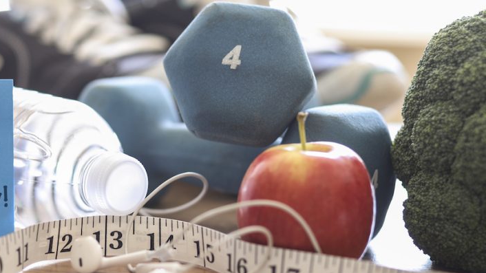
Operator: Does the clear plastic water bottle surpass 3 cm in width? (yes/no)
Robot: yes
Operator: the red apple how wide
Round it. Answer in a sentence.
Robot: The width across the red apple works out to 6 cm.
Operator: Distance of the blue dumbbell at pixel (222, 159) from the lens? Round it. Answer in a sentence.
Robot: The z-distance from the camera to the blue dumbbell at pixel (222, 159) is 56 cm.
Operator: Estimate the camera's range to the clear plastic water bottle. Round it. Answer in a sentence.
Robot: Relative to the camera, the clear plastic water bottle sits at a depth of 50 cm.
